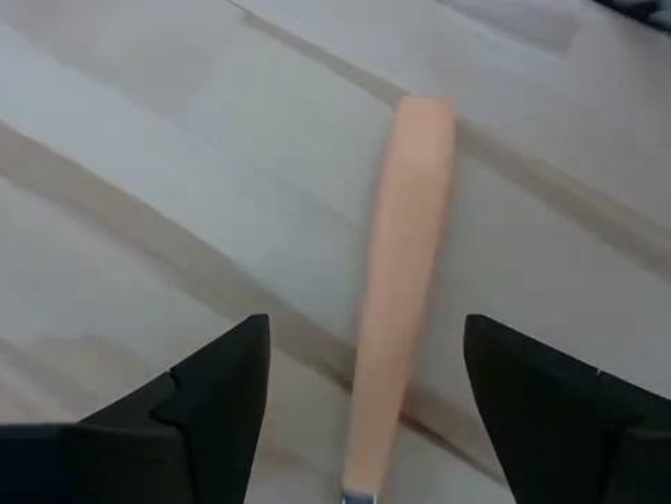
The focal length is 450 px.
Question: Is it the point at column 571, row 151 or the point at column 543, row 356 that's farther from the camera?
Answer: The point at column 571, row 151 lies farther out.

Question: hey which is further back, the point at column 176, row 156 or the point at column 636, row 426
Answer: Probably the point at column 176, row 156.

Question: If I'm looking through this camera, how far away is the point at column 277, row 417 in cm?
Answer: It's roughly 13.0 cm from the lens.

